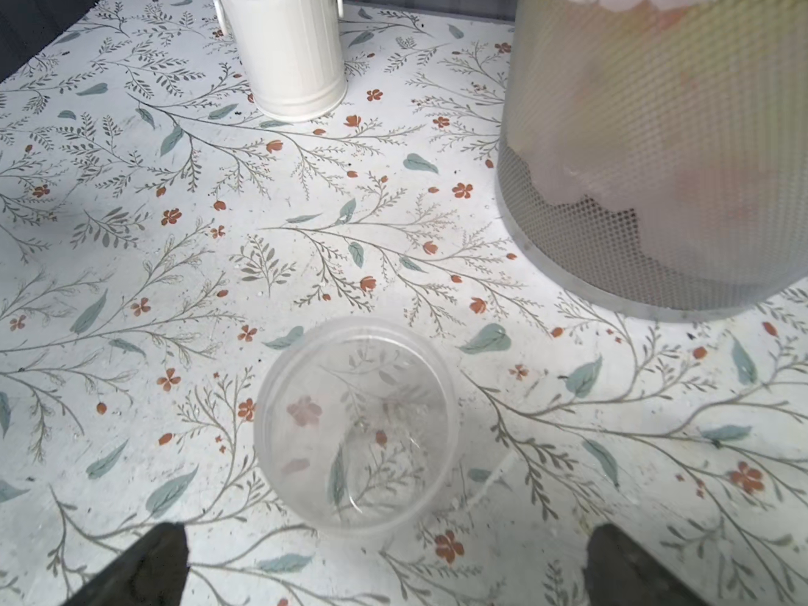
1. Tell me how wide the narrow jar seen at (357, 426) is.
About 12.4 cm, judging by the image.
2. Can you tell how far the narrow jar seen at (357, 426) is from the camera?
Estimated at 24.3 cm.
